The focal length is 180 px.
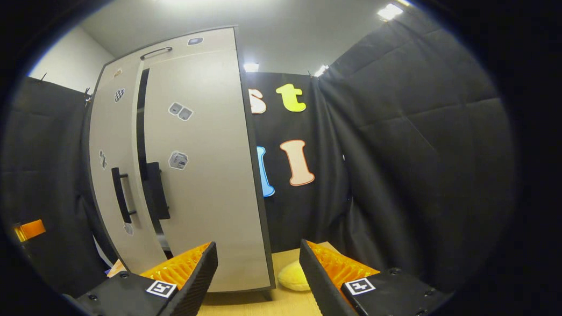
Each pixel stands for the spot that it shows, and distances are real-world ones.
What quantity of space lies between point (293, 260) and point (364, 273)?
82.0cm

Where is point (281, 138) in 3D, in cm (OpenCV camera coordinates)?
(0.2, -13.5, 106.6)

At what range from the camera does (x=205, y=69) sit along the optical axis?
345 millimetres

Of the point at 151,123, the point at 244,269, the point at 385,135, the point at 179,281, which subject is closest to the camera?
the point at 179,281

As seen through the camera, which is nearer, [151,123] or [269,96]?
[151,123]

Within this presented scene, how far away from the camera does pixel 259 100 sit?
1090 millimetres

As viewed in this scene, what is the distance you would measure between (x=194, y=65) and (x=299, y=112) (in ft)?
3.09

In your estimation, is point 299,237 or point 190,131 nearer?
point 190,131

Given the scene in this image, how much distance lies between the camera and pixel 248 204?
0.36 metres

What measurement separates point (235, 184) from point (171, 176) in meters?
0.14

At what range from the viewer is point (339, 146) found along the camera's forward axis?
1.16 metres

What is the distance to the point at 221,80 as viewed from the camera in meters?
0.36

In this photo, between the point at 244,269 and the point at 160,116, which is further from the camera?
the point at 244,269

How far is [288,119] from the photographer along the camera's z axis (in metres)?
1.14

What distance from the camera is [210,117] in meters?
0.34

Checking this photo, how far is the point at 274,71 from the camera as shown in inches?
50.53

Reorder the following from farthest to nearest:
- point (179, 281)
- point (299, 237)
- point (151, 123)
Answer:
point (299, 237), point (151, 123), point (179, 281)

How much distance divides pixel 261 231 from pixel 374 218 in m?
0.80

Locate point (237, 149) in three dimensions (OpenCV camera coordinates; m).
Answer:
(-0.092, -0.022, 0.361)

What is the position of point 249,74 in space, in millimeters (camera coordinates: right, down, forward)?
(-211, -729, 1153)

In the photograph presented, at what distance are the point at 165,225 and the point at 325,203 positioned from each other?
96.0 centimetres

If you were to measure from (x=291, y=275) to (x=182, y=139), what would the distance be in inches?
24.21

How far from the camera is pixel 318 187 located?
109.2 centimetres
